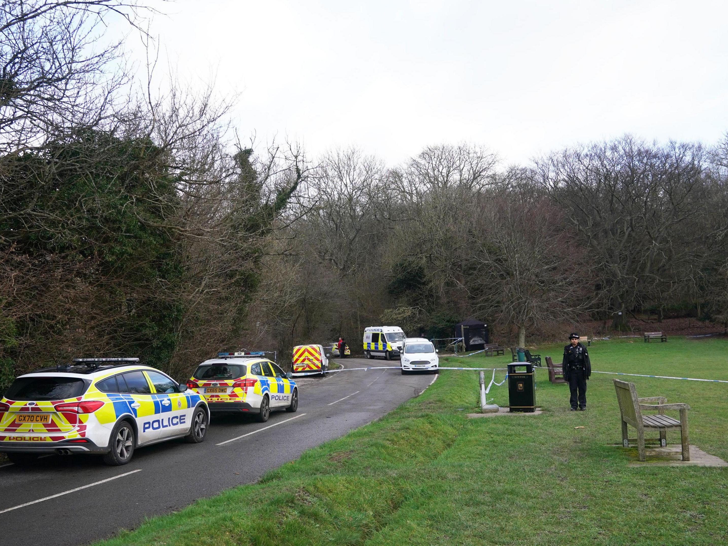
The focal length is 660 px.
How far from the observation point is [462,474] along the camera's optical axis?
27.2 ft

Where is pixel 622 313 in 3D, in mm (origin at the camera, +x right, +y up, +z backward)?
(22201, -3454, -56456)

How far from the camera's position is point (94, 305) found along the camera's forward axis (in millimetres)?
14848

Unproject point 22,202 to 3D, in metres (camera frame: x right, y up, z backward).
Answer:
(-6.66, 1.38, -12.98)

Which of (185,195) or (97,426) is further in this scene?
(185,195)

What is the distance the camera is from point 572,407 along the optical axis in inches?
578

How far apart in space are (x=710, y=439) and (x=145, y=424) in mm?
9056

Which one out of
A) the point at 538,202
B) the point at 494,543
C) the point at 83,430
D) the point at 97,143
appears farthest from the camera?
the point at 538,202

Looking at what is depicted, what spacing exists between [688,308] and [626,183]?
1448cm

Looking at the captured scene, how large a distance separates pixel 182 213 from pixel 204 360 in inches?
250

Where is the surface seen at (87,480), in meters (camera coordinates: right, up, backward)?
(-3.77, -2.84, -9.08)

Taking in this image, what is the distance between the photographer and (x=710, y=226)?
5685 centimetres

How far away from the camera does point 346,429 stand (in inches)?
550

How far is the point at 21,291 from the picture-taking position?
1207 centimetres

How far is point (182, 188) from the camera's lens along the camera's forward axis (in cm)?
1769

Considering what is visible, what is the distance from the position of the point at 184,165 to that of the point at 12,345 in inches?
288

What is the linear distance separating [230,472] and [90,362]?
3.57 meters

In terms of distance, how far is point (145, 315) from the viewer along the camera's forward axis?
17548 mm

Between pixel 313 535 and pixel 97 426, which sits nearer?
pixel 313 535

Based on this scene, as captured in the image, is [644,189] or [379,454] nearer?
[379,454]

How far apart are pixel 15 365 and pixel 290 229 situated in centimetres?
2243

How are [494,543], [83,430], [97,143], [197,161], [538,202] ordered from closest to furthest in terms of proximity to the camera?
[494,543] → [83,430] → [97,143] → [197,161] → [538,202]

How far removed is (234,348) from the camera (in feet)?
81.5
